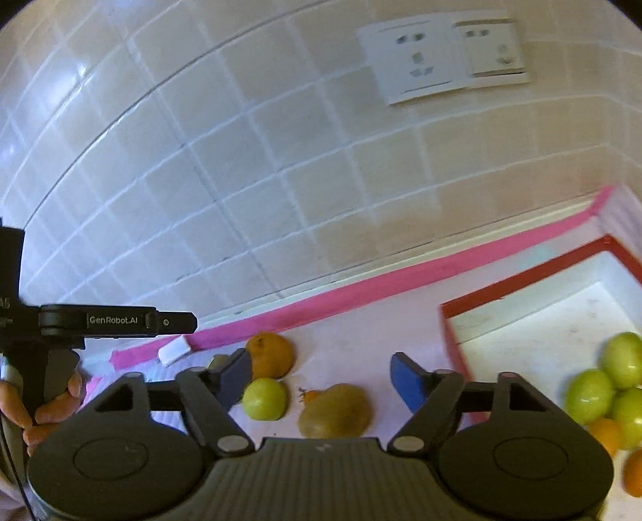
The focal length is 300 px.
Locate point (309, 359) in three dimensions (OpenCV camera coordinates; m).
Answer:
(-0.014, 0.088, 0.341)

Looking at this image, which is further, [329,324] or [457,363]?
[329,324]

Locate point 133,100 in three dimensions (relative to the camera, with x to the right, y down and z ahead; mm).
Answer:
(-203, -198, 234)

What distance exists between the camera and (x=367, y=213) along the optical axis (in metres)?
0.333

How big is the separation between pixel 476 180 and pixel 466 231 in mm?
68

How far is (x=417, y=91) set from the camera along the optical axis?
23.8 cm

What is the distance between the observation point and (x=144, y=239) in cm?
34.8

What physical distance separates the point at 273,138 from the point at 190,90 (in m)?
0.103

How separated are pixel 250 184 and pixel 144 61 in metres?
0.191

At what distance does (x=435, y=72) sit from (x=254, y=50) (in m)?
0.172

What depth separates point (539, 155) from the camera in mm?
270

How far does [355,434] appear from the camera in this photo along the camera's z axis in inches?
9.39

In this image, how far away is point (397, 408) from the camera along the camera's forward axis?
0.848ft

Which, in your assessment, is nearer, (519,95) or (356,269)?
(519,95)

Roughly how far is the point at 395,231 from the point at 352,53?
0.208 m

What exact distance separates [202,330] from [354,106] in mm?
365

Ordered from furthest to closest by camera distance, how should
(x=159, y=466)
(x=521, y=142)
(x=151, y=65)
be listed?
1. (x=521, y=142)
2. (x=151, y=65)
3. (x=159, y=466)

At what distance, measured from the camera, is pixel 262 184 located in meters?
0.309

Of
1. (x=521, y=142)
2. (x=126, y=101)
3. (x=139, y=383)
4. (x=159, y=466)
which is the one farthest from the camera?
(x=521, y=142)

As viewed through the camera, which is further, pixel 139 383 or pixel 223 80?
pixel 223 80

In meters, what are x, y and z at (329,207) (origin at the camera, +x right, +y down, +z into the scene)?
(0.009, -0.085, 0.328)

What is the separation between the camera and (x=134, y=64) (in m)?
0.207

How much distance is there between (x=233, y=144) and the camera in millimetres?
278
